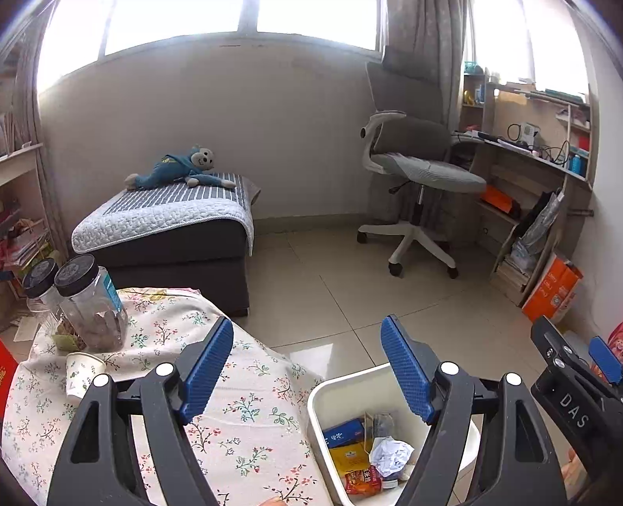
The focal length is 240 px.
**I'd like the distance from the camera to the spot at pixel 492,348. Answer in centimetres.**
66.7

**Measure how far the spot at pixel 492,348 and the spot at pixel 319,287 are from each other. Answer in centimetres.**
73.7

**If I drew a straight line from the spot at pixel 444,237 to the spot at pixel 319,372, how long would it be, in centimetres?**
111.3

